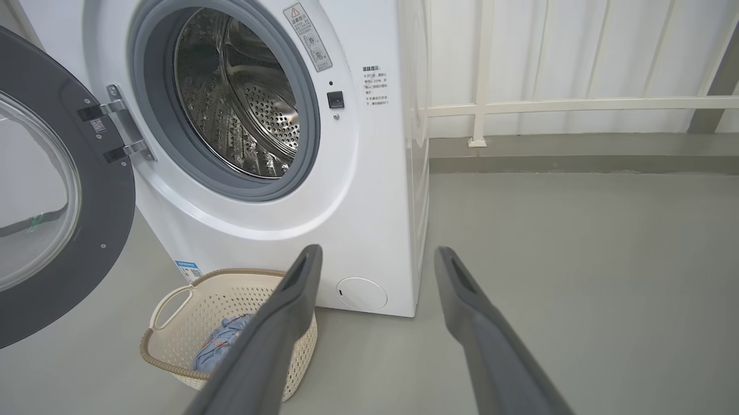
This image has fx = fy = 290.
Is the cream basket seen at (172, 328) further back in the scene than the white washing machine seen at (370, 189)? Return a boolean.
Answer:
True
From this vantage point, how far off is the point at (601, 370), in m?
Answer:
About 0.460 meters.
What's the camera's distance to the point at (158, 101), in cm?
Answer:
About 46.8 centimeters.
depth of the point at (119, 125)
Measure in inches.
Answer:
About 18.3 inches.
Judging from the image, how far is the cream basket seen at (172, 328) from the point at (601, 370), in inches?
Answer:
About 30.0 inches.
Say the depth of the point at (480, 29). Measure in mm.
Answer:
About 961 millimeters.
